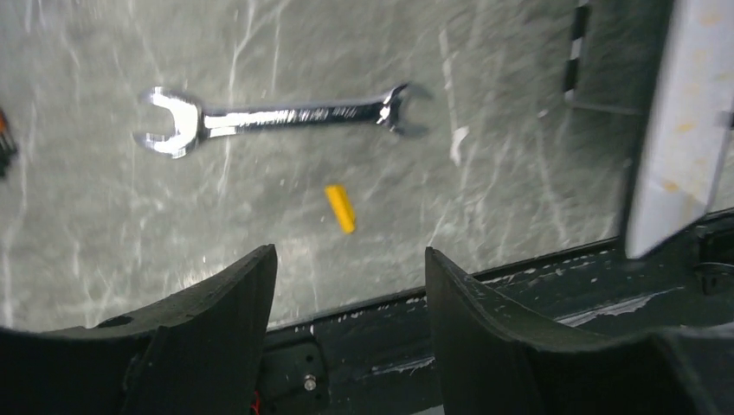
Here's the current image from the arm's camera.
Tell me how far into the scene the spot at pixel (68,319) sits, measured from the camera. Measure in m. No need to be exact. ~0.29 metres
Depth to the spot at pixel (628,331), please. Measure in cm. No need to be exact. ~39 centimetres
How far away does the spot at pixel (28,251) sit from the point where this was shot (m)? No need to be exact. ~0.27 metres
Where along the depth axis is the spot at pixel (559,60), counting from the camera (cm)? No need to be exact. ~32 centimetres
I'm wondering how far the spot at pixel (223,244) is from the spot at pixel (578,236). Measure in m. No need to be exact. ~0.33 metres
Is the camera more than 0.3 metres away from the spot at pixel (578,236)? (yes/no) yes
